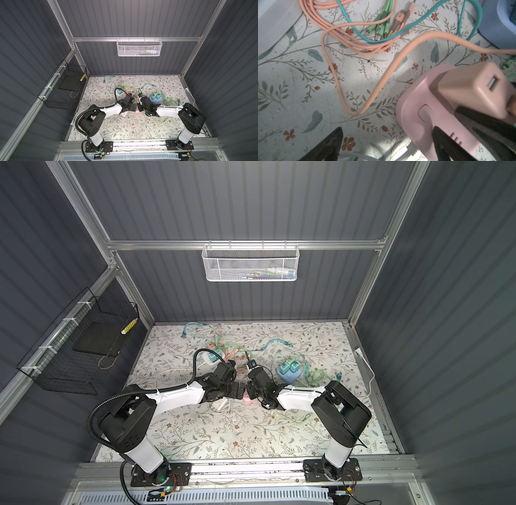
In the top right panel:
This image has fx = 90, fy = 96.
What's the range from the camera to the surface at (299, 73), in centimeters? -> 11.4 centimeters
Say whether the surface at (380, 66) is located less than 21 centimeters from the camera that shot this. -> Yes
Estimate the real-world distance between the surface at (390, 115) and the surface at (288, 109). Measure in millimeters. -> 126 millimeters
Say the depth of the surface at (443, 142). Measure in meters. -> 0.076 meters
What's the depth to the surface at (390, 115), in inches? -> 4.9 inches
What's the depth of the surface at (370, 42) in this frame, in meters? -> 0.129 meters
